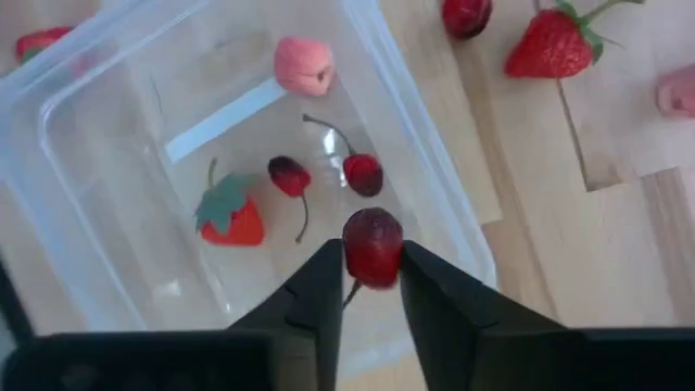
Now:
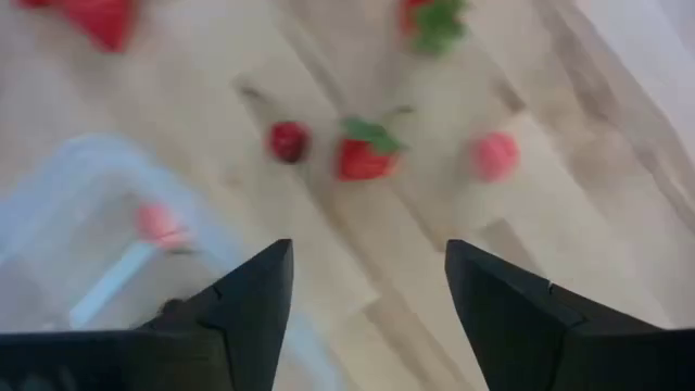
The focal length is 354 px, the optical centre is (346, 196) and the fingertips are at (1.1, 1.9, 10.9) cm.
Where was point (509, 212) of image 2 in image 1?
[688, 163]
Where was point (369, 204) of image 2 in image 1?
[525, 113]
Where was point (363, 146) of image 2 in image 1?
[572, 27]
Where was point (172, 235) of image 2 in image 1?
[321, 76]
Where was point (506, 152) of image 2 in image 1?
out of view
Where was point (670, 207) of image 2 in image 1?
out of view
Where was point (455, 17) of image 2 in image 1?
out of view
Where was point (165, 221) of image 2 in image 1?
[317, 56]
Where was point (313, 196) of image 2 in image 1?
[463, 87]
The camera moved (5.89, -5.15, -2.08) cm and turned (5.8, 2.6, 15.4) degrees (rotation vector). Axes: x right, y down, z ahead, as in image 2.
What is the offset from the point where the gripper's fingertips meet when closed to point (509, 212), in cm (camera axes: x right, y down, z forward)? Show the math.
Match in image 1: (688, 163)
Lens distortion: small
Without the rotation = (688, 163) rotated by (-5.8, -2.6, -15.4) degrees = (638, 117)
Parallax in x = 638 - 509 = 129 px
Pixels from centre = 638 - 346 = 292 px
Depth = (focal length * move right - pixels from centre * move ahead) / parallax = (354 * 5.89 - 292 * (-2.08)) / 129 = (2085.06 - (-607.36)) / 129 = 2692.42 / 129 = 20.9 cm
Right of the camera = (x - centre x) * depth / focal length = (509 - 346) * 20.9 / 354 = 9.6 cm
Down from the camera = (y - centre y) * depth / focal length = (212 - 196) * 20.9 / 354 = 0.9 cm
From the fingertips = (right, down, depth) - fingertips = (9.6, 0.9, 20.9) - (1.1, 1.9, 10.9) = (8.5, -1.0, 10.0) cm
Is that point where the fingertips would close? no
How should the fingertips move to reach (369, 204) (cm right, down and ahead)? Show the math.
Match in image 1: (525, 113)
Lens distortion: small
Without the rotation = (525, 113) rotated by (-5.8, -2.6, -15.4) degrees = (479, 111)
Parallax in x = 479 - 369 = 110 px
Pixels from centre = 479 - 346 = 133 px
Depth = (focal length * move right - pixels from centre * move ahead) / parallax = (354 * 5.89 - 133 * (-2.08)) / 110 = (2085.06 - (-276.64)) / 110 = 2361.7 / 110 = 21.5 cm
Right of the camera = (x - centre x) * depth / focal length = (369 - 346) * 21.5 / 354 = 1.4 cm
Down from the camera = (y - centre y) * depth / focal length = (204 - 196) * 21.5 / 354 = 0.5 cm
From the fingertips = (right, down, depth) - fingertips = (1.4, 0.5, 21.5) - (1.1, 1.9, 10.9) = (0.3, -1.4, 10.6) cm
Is that point where the fingertips would close? no
